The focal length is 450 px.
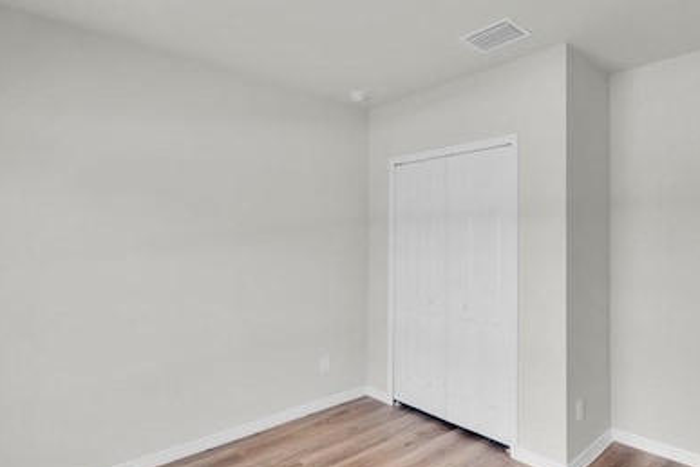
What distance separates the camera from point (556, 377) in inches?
101

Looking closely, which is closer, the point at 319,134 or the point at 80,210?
the point at 80,210

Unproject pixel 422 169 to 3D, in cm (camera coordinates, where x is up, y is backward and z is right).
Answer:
(53, -361, 62)

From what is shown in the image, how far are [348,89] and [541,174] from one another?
174 cm

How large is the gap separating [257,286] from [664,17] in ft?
10.3

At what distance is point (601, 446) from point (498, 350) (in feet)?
3.11

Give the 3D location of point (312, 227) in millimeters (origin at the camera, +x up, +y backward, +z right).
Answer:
(50, -3793, -267)

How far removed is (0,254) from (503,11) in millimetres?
2917

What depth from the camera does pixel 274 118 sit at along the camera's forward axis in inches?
142

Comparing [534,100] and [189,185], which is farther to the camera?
[189,185]

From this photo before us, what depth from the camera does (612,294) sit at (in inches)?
114

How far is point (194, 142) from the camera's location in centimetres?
327

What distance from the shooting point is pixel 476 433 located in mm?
3112

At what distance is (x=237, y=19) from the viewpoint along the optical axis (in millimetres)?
2635

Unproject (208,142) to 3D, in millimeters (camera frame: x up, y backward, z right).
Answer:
(629, -3329, -924)

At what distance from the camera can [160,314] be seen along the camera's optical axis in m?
3.12

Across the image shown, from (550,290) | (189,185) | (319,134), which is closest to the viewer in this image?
(550,290)

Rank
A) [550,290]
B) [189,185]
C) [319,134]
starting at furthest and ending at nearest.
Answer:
[319,134]
[189,185]
[550,290]

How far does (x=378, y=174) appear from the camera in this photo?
4052 millimetres

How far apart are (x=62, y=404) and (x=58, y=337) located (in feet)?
1.23

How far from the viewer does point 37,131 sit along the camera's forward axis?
9.11 feet

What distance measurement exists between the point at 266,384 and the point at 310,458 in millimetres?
714
